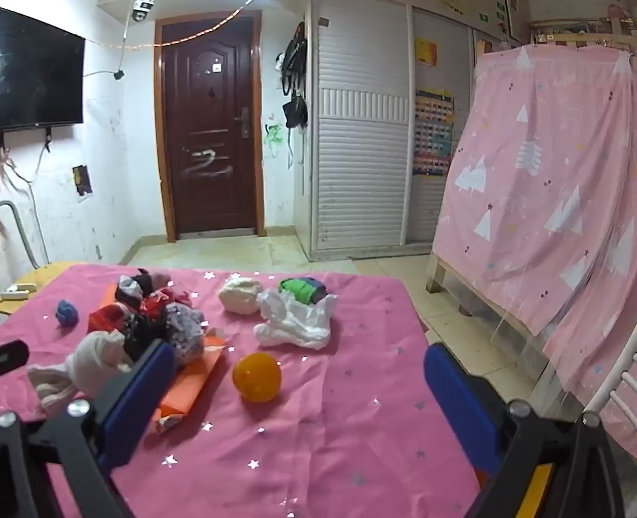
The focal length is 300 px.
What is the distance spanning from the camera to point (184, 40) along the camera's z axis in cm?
181.3

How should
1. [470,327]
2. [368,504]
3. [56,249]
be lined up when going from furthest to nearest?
1. [470,327]
2. [56,249]
3. [368,504]

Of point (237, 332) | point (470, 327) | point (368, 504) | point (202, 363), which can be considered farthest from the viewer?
point (470, 327)

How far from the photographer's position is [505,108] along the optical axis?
118.3 cm

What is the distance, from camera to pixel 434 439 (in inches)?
7.53

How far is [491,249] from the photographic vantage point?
131.3 centimetres

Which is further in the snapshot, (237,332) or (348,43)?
(348,43)

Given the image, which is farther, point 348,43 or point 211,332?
point 348,43

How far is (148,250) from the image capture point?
2.346m

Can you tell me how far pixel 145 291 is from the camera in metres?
0.325

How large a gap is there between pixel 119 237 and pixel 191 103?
1.261 metres

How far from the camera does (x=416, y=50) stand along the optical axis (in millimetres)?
1767

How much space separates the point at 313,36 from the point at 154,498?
2157 mm

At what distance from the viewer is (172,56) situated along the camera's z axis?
190.5cm

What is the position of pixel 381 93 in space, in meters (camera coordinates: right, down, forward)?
(0.452, -1.140, 1.827)

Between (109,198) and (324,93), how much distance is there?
1713mm

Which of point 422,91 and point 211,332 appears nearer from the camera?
point 211,332

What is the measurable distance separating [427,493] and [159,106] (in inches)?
107.82

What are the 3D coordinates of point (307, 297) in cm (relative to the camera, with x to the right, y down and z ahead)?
(-1.1, 4.1, 31.9)

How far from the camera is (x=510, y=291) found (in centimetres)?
119.6

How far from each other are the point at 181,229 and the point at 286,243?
99.0 cm

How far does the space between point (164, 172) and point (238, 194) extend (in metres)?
0.695

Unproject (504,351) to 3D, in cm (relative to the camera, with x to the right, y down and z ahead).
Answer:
(90.9, 43.8, 120.4)
